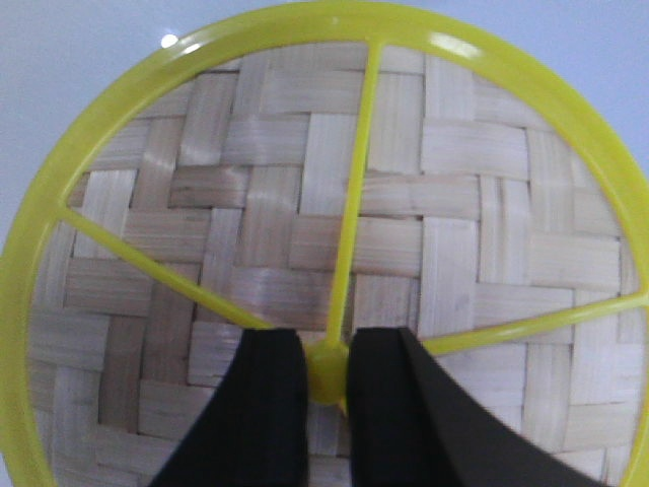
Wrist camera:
> Find the distance between the surface at <233, 28> and the camera. Report lengths in centimeters. A rough figure will do.
17 cm
> The surface at <233, 28> to the surface at <143, 299>, how far in centimeters? A rough figure will do.
9 cm
> Depth of the surface at <420, 42> from the viewer in centimeters? A rough figure will do.
17 cm
> Please tell me the depth of the surface at <245, 27> as seen from the camera. Report lengths in centimeters. A rough figure will do.
17 cm
> Quick one: depth of the surface at <143, 299> in centimeters? A rough figure will do.
15 cm
> How far into the scene is the surface at <443, 171>, counting from the camera in centimeters? A rough figure will do.
15 cm
